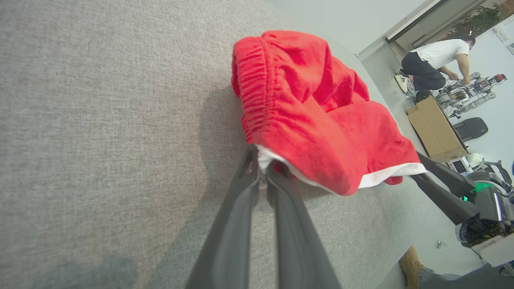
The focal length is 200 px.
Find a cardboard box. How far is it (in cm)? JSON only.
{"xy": [445, 147], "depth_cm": 184.1}
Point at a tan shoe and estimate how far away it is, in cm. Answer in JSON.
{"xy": [411, 266], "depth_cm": 79.4}
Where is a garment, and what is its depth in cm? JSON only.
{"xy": [439, 52], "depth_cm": 230.3}
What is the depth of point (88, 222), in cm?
9.2
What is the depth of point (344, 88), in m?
0.209
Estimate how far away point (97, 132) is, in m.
0.107
